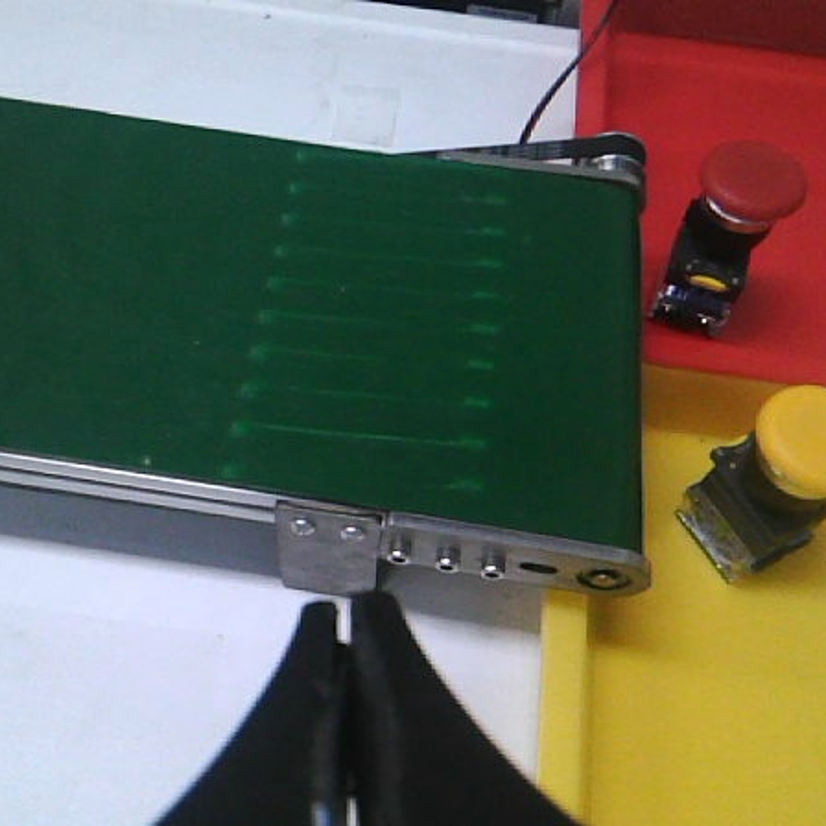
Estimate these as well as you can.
Which side should I shove the yellow tray at pixel (738, 729) from, right or left, so it slides out of the frame across the closer side edge? left
Would you be wrong to say the red button at pixel (749, 179) is in neither the centre nor the right of the picture? yes
